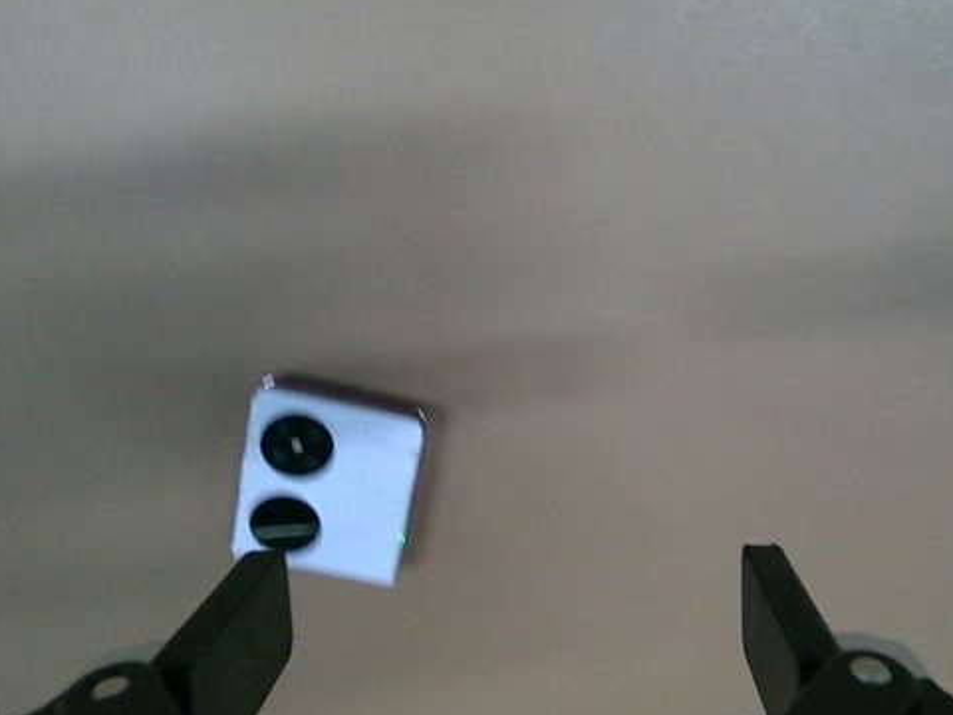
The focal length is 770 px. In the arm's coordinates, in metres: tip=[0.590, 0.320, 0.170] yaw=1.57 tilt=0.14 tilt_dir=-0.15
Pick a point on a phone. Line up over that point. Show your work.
Phone: at (328, 483)
Going straight down, the gripper lands at: (545, 318)
Gap right in the picture ≈ -0.095 m
Gap up in the picture ≈ -0.068 m
Picture right, in the arm's axes = (cos(yaw), sin(yaw)) = (cos(1.57), sin(1.57)) = (0.001, 1.000)
Picture up, in the arm's axes = (-sin(yaw), cos(yaw)) = (-1.000, 0.001)
Move = gap right · picture right + gap up · picture up = -0.095 · (0.001, 1.000) + (-0.068) · (-1.000, 0.001) = (0.068, -0.095) m
New position = tip + move = (0.590, 0.320) + (0.068, -0.095) = (0.658, 0.225) m
Distance to move = √(0.068² + (-0.095)²) = 0.117 m
Lined up already (within 0.02 m)? 0.117 ≥ 0.02, so no
